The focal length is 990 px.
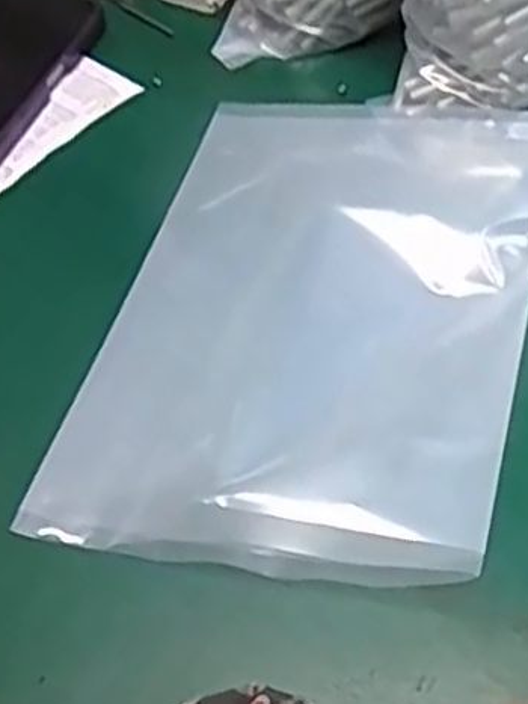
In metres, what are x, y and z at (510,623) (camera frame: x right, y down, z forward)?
(0.090, 0.099, 0.346)

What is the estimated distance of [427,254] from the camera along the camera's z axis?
44.8 cm

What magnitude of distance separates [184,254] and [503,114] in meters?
0.178

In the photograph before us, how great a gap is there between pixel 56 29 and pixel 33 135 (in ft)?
0.268

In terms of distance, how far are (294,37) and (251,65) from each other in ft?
0.098

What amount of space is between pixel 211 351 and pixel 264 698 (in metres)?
0.173

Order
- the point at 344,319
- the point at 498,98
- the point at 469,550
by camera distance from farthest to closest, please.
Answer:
the point at 498,98
the point at 344,319
the point at 469,550

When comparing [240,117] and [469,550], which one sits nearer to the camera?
[469,550]

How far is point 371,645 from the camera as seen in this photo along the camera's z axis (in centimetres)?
35.1

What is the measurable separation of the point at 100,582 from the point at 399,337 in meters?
0.157

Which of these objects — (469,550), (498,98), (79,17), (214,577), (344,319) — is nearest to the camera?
(469,550)

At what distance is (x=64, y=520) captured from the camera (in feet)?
1.326

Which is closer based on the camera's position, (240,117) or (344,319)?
(344,319)

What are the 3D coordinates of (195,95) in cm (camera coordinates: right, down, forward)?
(-3.5, -13.8, 57.7)

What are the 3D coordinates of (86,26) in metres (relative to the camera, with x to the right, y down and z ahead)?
(-0.100, -0.187, 0.631)

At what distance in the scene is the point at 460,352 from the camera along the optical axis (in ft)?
1.340

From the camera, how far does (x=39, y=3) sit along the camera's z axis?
640 mm

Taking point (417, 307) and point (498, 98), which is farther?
point (498, 98)

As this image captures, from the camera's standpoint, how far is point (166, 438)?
0.403m

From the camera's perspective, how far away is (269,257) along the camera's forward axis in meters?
0.455

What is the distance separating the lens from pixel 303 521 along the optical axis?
0.357m

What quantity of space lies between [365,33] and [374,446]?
29.9 centimetres

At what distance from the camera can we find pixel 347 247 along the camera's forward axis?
456 millimetres
